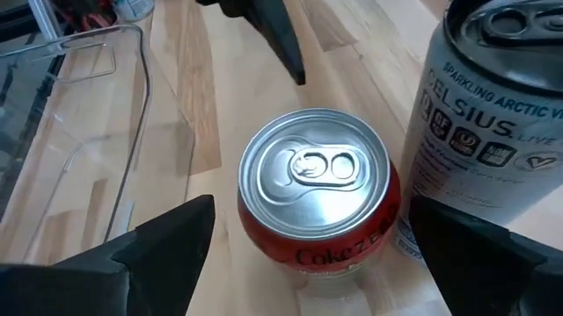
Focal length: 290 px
How do I reposition the tool tip sideways and up or down so it's aimed at the soda can at [319, 190]?
Right 0.001 m, up 0.012 m.
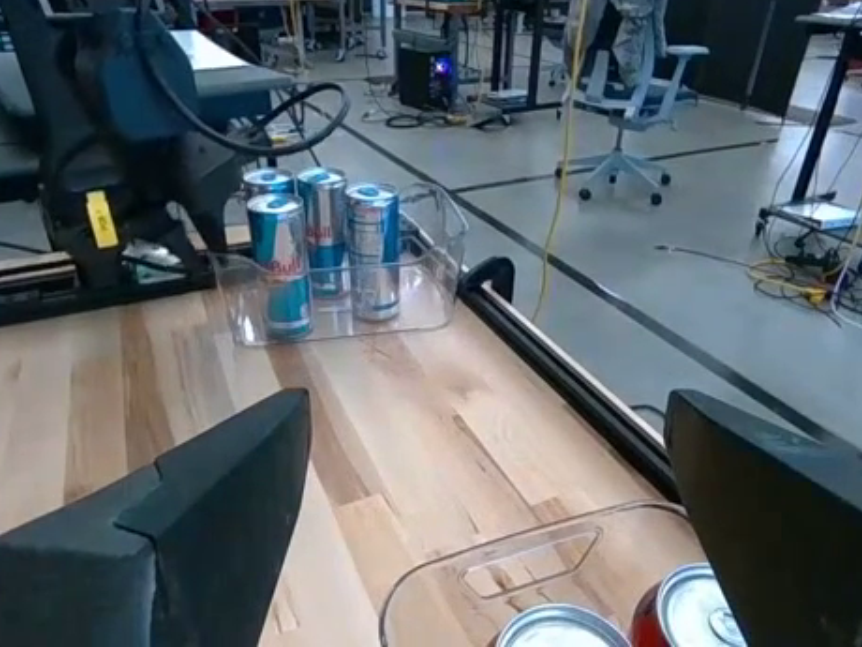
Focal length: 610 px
How do I reposition the tool tip sideways and up or down so it's aimed at the red can at [681, 612]?
Right 0.087 m, down 0.136 m.
